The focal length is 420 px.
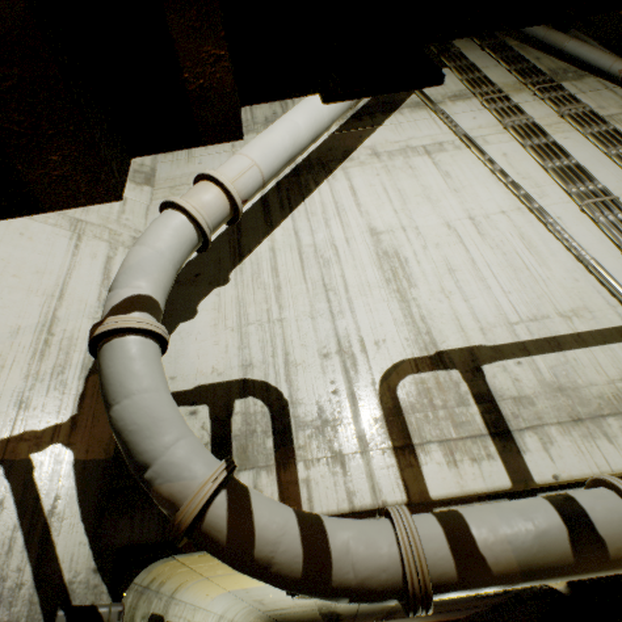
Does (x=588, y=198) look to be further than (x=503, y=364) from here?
Yes

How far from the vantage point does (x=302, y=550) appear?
8.77 ft

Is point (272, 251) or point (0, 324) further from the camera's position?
point (272, 251)

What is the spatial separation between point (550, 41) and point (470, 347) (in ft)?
23.1

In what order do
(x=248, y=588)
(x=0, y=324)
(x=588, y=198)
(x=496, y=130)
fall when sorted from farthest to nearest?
(x=496, y=130) > (x=588, y=198) > (x=248, y=588) > (x=0, y=324)

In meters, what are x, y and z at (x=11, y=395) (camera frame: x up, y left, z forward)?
(-0.77, 2.75, 3.62)

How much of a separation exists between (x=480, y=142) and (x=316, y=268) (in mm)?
3647

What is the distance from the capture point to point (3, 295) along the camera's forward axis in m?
4.15

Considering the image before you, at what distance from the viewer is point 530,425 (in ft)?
12.5

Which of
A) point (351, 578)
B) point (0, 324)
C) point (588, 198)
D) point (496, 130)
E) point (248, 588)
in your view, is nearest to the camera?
point (351, 578)

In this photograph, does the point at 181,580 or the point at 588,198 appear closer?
the point at 181,580

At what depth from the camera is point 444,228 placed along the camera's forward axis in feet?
18.2

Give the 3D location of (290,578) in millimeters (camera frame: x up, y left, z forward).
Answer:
(-1699, 142, 2643)

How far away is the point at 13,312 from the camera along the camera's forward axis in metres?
4.10

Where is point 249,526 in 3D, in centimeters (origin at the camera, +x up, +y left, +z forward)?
(-141, 41, 270)

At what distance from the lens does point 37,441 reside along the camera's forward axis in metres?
3.51

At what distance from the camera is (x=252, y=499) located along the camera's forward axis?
9.35 feet

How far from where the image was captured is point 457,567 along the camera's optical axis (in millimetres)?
2663

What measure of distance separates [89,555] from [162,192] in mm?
5115

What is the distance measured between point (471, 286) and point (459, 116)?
3959 mm

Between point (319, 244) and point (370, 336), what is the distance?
5.22 ft

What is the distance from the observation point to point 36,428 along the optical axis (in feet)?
11.7

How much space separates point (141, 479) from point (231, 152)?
5.79m
